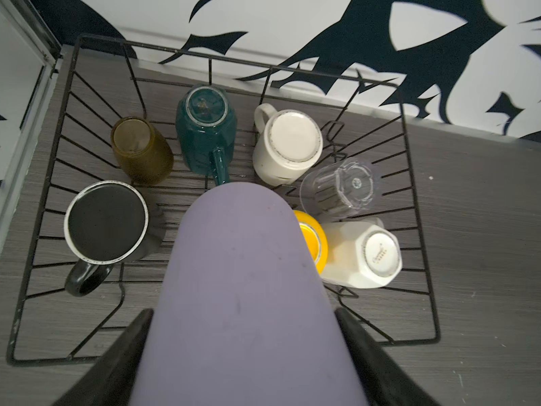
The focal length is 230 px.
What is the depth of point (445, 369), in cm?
37.7
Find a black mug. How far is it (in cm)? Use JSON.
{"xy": [115, 230], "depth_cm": 22.8}
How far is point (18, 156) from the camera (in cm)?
38.8
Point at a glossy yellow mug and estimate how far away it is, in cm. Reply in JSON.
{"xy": [140, 145], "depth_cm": 27.0}
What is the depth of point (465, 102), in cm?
47.8
